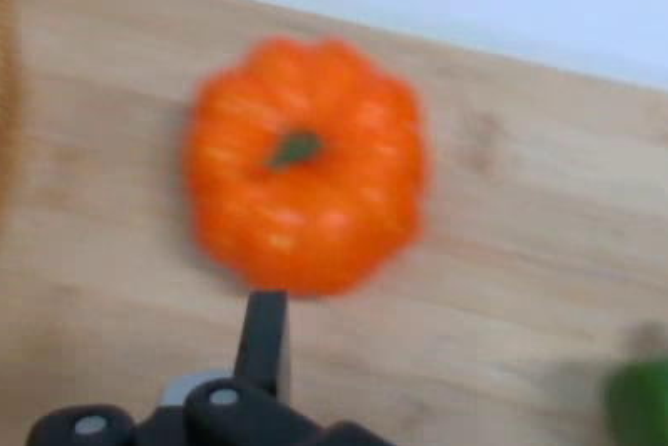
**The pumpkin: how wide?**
about 7.6 cm

